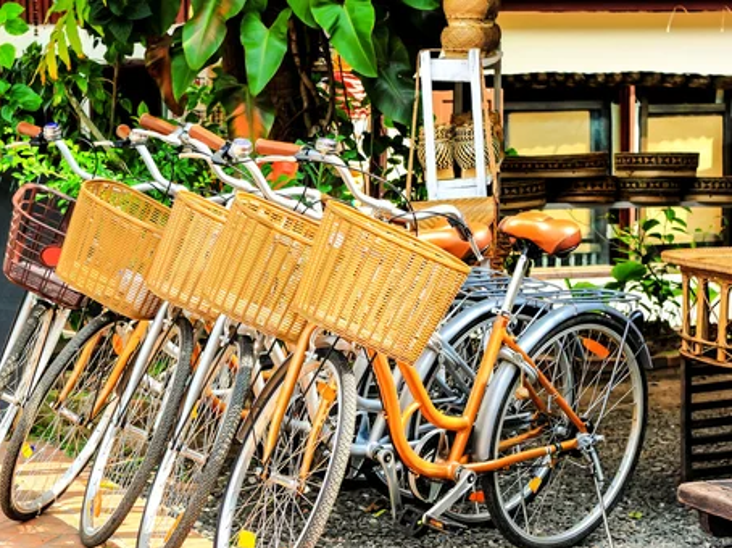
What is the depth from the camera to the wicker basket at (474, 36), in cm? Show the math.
Opposite edges: (440, 38), (500, 37)
Real span across the line of sight ≈ 26.7 cm
Apparent span = sqrt((500 - 440)^2 + (38 - 37)^2) = 60 px
Focal length ≈ 2710 px
Depth = focal length * real span / apparent span = 2710 * 26.7 / 60 = 1206.0 cm
